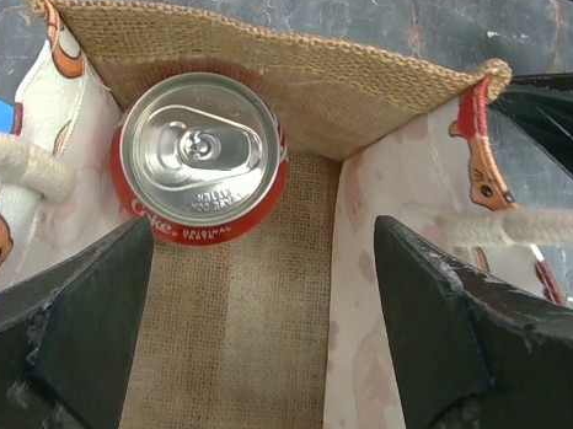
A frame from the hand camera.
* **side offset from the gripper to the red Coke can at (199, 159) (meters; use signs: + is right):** -0.020
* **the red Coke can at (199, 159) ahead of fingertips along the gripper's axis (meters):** 0.024
